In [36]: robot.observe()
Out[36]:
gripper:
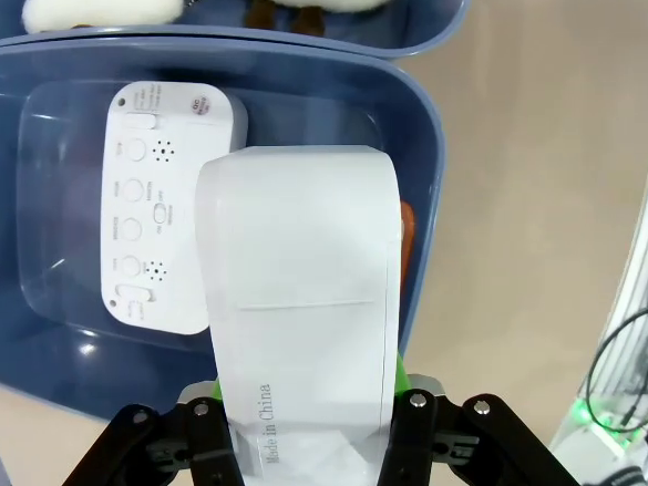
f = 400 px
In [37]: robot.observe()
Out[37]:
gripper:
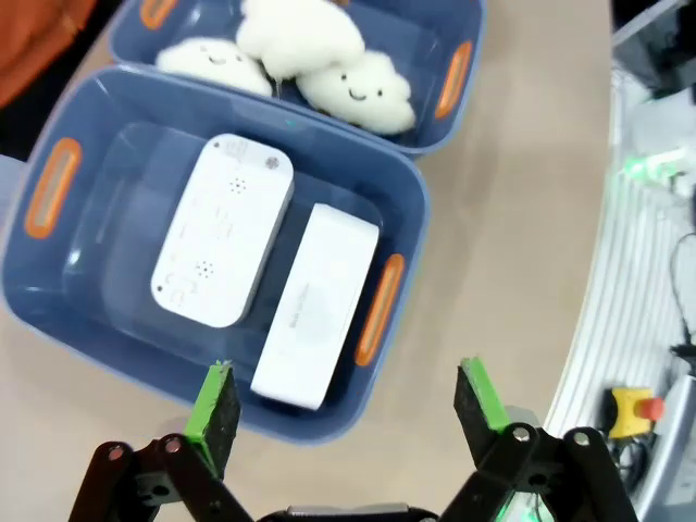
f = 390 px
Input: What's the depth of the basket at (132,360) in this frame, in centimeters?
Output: Around 24.6 centimetres
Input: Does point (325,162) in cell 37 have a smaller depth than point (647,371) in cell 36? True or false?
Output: True
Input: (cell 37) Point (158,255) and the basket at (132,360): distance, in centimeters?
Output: Around 9.9 centimetres
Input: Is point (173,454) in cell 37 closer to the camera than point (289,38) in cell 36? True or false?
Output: True
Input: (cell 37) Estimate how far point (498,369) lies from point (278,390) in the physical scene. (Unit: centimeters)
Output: Around 22.1 centimetres
